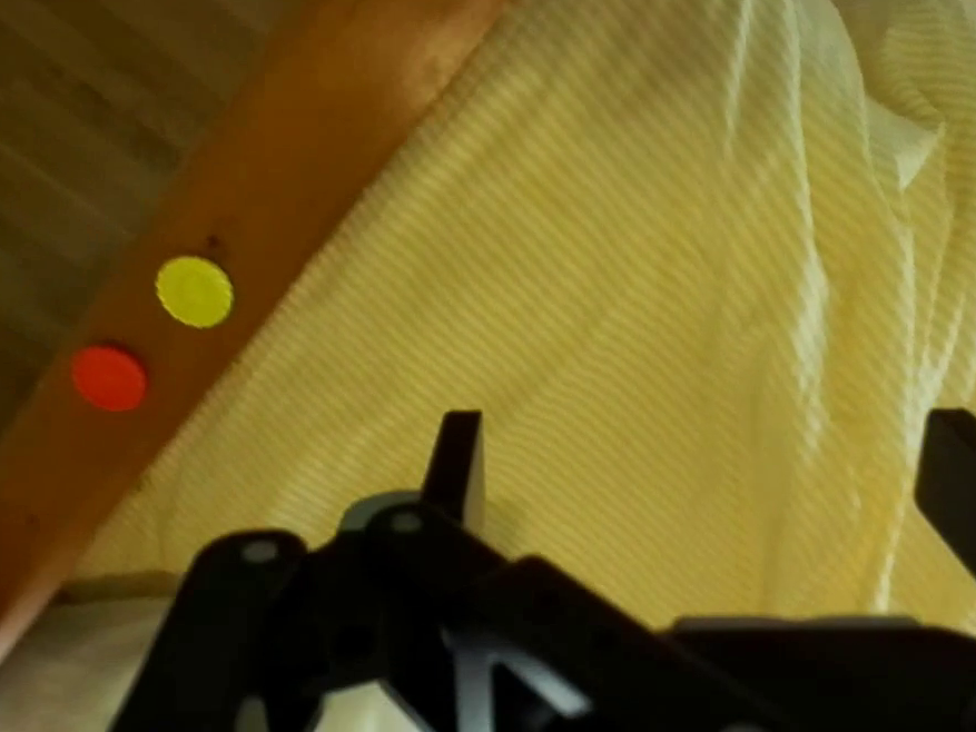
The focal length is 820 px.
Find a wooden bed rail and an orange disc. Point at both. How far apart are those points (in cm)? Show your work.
Wooden bed rail: pixel (374, 43), depth: about 32.1 cm
Orange disc: pixel (107, 372), depth: about 38.2 cm
Gap in the image plane: about 19.1 cm
Depth gap = 38.2 - 32.1 = 6.1 cm
Total distance = sqrt(gap in the image plane^2 + depth gap^2) = sqrt(19.1^2 + 6.1^2) = 20.1 cm
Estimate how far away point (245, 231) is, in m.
0.357
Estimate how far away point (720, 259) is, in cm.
44.1
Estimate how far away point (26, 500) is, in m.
0.423
